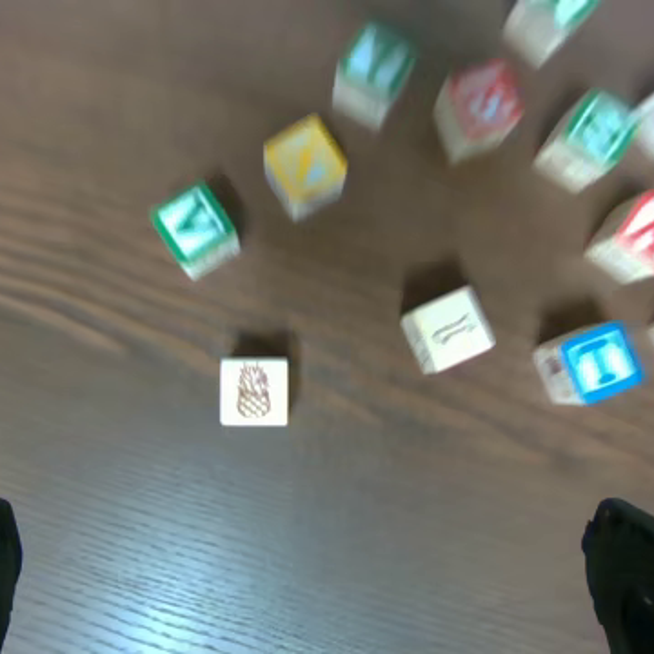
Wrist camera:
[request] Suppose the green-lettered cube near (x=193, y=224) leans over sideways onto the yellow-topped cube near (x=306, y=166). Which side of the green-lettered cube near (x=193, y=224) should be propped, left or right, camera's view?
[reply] Right.
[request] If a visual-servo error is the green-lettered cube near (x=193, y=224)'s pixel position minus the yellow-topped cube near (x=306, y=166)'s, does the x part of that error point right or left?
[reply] Left.
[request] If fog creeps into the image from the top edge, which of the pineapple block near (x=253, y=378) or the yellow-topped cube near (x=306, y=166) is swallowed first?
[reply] The yellow-topped cube.
